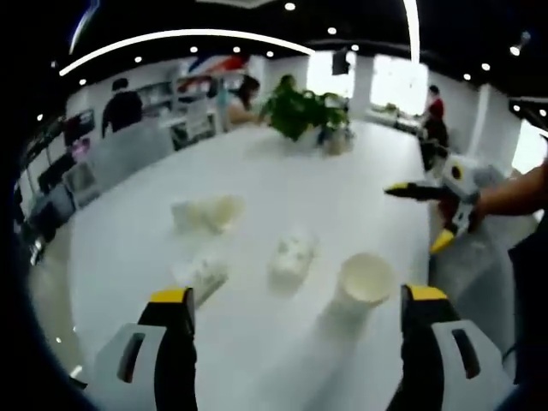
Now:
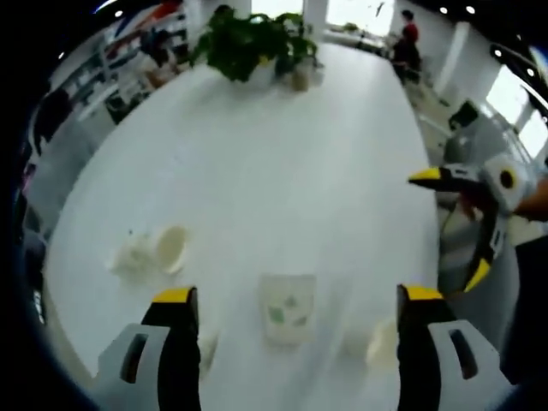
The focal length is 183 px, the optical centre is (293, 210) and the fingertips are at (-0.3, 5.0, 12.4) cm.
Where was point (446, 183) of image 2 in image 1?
[413, 190]
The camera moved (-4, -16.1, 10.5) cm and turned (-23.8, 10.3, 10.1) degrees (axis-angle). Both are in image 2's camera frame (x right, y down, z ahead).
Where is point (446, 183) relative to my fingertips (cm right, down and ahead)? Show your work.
Same point in image 1: (413, 190)
Lens distortion: large, but it mostly cancels out here
Without the rotation = (413, 190) rotated by (23.8, -10.3, -10.1) degrees = (373, 90)
Shift in y = 90 - 183 = -93 px
Pixels from centre = 90 - 210 = -120 px
Depth = (focal length × move down - pixels from centre × move ahead) / shift = (183 × (-16.1) - (-120) × 10.5) / (-93) = (-2946.3 - (-1260)) / (-93) = -1686.3 / (-93) = 18.1 cm
Right of the camera ≈ 20.8 cm
Down from the camera ≈ -3.7 cm
From the fingertips = (right, down, depth) - fingertips = (20.8, -3.7, 18.1) - (-0.3, 5.0, 12.4) = (21.1, -8.7, 5.7) cm
If I closed now, would that point be between the fingertips? no
